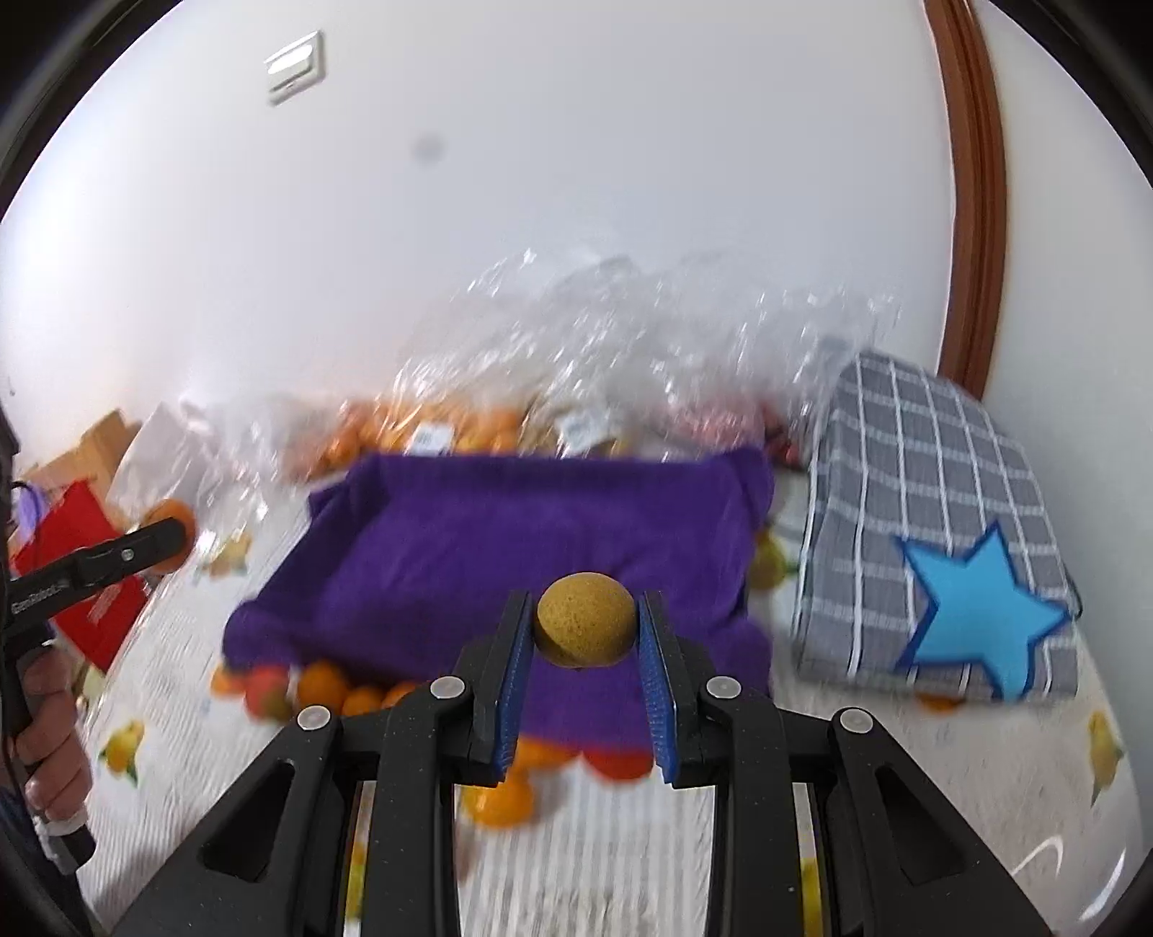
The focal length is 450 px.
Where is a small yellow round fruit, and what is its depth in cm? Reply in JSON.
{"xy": [586, 616], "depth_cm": 10.5}
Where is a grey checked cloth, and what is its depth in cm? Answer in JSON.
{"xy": [910, 457], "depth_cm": 29.6}
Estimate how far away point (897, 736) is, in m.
0.174
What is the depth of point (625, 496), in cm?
35.3
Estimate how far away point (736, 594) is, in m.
0.241
